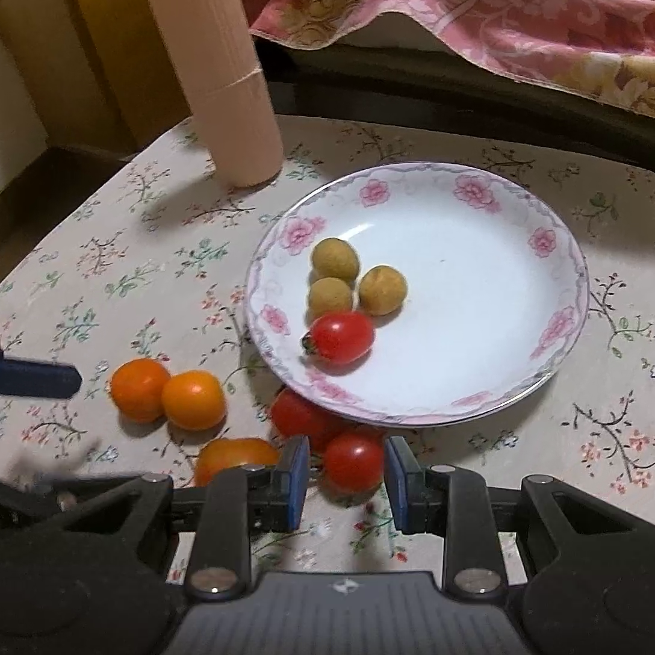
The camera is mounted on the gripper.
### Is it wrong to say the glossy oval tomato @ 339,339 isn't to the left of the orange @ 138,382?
no

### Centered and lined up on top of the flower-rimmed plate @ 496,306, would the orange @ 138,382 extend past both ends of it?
no

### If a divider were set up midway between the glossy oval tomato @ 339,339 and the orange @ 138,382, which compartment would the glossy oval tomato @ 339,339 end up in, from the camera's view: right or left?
right

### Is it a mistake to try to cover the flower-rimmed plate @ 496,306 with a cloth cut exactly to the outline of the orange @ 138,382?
yes

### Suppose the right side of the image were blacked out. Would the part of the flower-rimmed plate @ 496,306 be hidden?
yes

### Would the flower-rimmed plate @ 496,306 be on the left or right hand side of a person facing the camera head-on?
left

